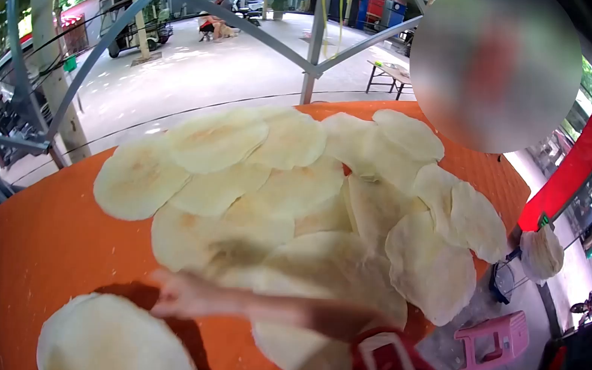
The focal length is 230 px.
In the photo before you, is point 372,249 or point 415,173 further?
point 415,173

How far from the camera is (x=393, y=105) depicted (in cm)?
121.4

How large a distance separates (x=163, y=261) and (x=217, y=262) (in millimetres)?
136

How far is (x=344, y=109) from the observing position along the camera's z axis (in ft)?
3.469

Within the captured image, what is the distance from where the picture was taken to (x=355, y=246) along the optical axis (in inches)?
22.80

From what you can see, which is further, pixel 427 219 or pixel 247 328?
pixel 427 219

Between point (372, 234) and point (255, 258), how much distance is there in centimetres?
32.9

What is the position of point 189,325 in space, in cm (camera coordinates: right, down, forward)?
(-22.9, 29.7, 38.7)

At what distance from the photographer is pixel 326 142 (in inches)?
33.04

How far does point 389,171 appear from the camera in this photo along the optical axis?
79.4cm

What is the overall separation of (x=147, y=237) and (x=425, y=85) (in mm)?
1092

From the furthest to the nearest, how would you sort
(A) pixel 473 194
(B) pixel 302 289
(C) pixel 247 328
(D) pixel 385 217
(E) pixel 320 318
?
(A) pixel 473 194 → (D) pixel 385 217 → (B) pixel 302 289 → (C) pixel 247 328 → (E) pixel 320 318

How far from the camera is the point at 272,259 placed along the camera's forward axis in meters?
0.522

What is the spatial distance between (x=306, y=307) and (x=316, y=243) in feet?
1.012

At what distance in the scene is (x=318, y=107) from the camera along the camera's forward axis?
101.1cm

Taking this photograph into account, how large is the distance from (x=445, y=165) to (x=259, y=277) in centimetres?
96.4

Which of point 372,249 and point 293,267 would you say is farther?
point 372,249

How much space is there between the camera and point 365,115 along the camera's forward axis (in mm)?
1041

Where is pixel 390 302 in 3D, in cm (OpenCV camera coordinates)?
(23.9, 28.8, 48.7)

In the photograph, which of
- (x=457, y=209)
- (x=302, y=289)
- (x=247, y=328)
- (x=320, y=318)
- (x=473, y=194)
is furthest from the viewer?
(x=473, y=194)

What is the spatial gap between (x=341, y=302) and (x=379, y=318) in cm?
6.1

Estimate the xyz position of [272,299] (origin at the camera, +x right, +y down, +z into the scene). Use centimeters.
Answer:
(-2.8, 14.2, 26.0)

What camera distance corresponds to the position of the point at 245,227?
22.15 inches
